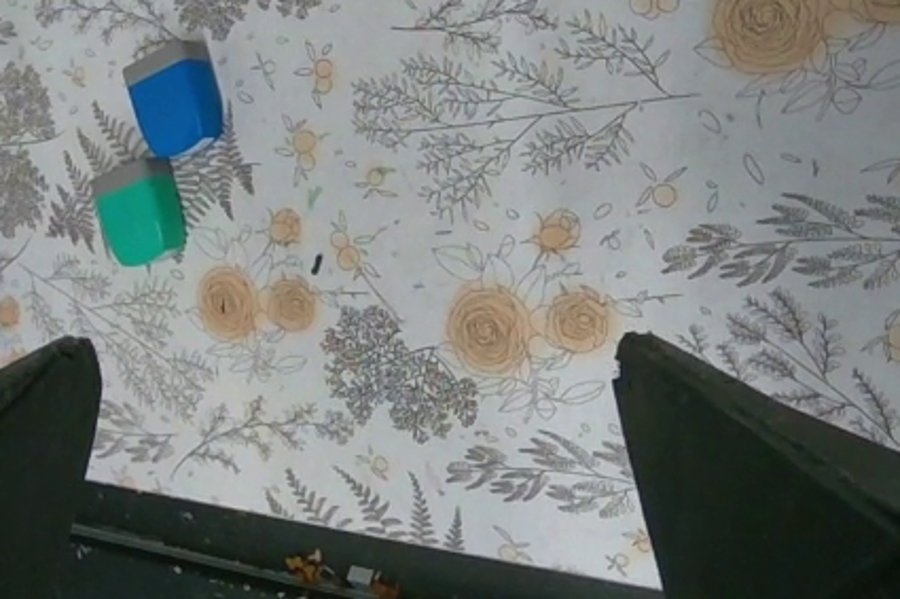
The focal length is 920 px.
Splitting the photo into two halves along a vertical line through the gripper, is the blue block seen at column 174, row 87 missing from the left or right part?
right
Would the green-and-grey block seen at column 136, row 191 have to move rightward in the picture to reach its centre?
yes
